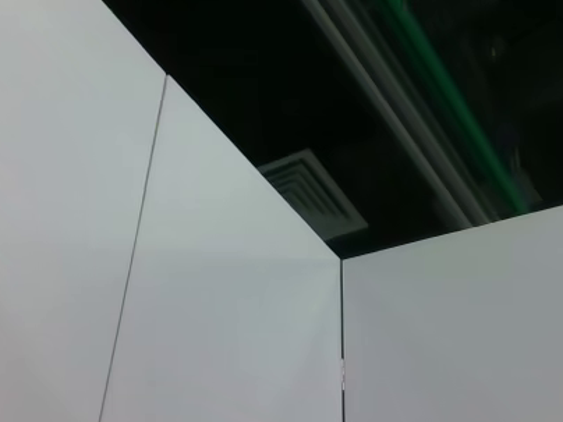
proximity winner point (540, 4) vs point (315, 360): point (315, 360)
point (512, 20) z-depth: 2.9 meters
viewer distance to point (435, 89): 2.9 meters
extra camera distance point (386, 188) compared to point (258, 383): 2.4 meters
measured depth of point (422, 114): 2.9 meters
